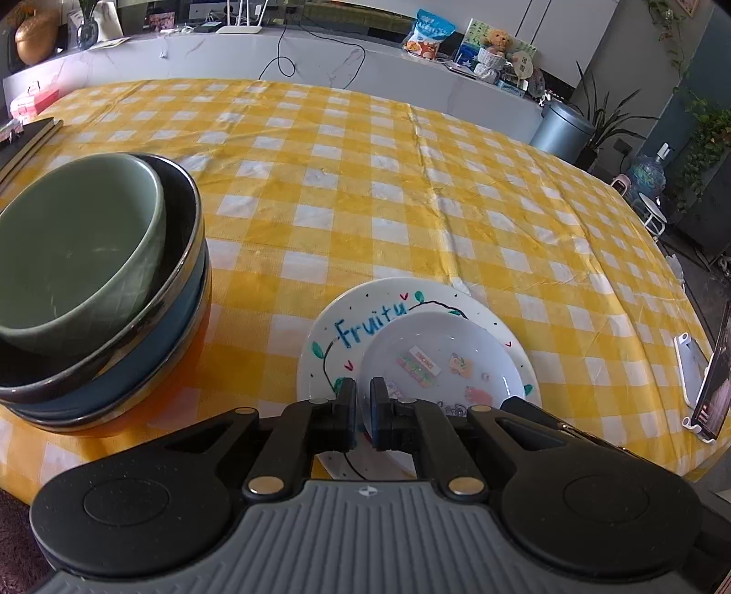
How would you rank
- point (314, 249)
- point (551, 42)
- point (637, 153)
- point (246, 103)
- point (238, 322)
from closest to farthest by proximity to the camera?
point (238, 322) → point (314, 249) → point (246, 103) → point (551, 42) → point (637, 153)

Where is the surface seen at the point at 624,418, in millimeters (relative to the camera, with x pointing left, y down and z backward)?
(-229, 101, -226)

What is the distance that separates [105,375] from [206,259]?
6.7 cm

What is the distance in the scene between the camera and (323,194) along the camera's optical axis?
292 mm

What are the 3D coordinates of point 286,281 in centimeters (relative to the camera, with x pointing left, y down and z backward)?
(5.4, -1.6, -22.6)

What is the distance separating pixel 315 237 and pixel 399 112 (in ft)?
1.08

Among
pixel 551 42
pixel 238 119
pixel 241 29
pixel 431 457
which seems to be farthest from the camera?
pixel 551 42

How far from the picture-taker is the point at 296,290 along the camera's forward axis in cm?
22.4

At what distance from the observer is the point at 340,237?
264mm

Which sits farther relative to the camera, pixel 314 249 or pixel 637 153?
pixel 637 153

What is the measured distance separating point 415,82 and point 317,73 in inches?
17.59

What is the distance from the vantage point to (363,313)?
204mm

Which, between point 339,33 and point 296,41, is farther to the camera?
point 339,33

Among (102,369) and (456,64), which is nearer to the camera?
(102,369)

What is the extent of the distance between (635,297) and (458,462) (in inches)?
17.16

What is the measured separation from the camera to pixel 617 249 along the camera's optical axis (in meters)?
0.41

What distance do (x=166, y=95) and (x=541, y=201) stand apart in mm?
564

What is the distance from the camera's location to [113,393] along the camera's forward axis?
87 mm

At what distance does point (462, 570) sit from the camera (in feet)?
0.12

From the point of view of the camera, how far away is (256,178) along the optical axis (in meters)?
0.29

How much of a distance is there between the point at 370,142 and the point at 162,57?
1.52 meters

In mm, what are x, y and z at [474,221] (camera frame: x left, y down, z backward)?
(-110, -85, -327)

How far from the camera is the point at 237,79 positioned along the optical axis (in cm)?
43.7
